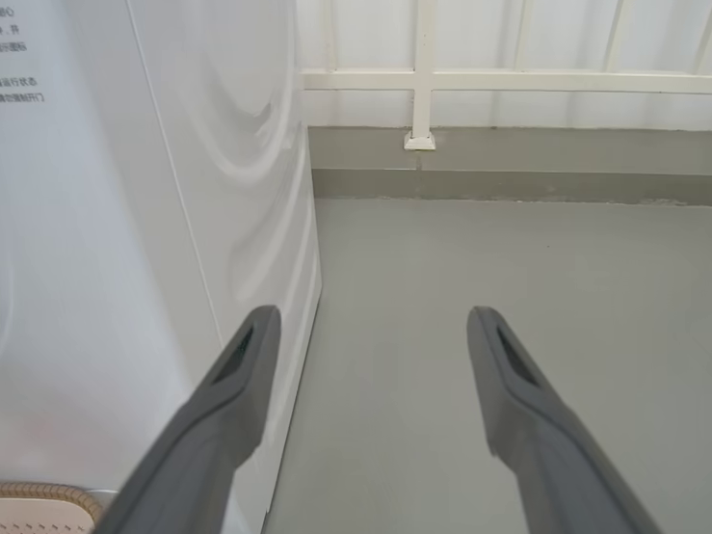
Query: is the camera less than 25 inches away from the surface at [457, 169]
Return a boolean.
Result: False
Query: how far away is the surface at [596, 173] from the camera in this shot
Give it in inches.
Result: Approx. 40.9 inches.
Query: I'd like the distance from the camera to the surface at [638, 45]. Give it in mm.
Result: Approx. 1097 millimeters.
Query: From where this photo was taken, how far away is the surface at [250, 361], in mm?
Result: Approx. 87 millimeters.
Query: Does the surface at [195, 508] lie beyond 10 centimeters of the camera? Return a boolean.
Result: False
